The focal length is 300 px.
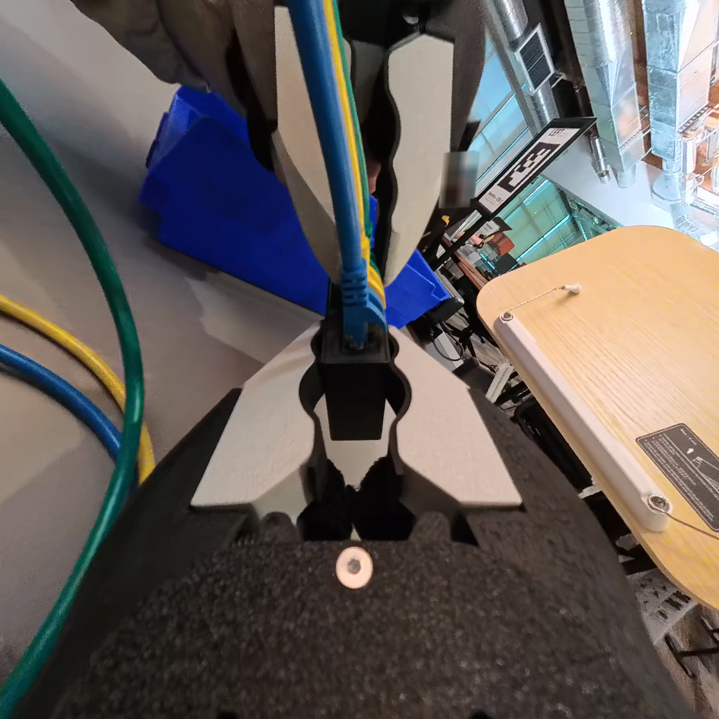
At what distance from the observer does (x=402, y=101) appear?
0.112 metres

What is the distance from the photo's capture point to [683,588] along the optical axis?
0.199 m

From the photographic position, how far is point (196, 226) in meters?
0.227

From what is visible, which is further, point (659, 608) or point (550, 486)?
point (659, 608)

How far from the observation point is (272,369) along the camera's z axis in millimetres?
103

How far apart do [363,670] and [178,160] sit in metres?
0.251

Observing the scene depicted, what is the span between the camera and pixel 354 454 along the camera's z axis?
0.234m

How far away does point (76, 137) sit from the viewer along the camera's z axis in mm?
245

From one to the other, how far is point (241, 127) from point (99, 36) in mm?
288

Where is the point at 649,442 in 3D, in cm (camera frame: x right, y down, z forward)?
(23.4, 6.7, 24.4)

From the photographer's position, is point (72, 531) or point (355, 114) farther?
point (72, 531)

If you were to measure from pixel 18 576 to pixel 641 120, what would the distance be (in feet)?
19.100

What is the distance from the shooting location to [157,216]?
0.828 feet

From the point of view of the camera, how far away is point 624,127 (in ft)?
12.011

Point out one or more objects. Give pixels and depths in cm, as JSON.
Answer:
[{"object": "wooden tabletop", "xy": [622, 350], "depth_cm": 28.9}, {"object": "blue plug", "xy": [356, 299], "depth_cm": 9.4}, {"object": "blue bin", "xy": [233, 210], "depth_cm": 22.1}, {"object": "switch", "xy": [356, 393], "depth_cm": 11.0}]

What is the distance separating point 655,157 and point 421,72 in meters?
6.276

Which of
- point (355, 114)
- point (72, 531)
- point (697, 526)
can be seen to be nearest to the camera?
point (355, 114)

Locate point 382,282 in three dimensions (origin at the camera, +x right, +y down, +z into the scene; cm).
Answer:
(1.0, -3.1, 12.3)
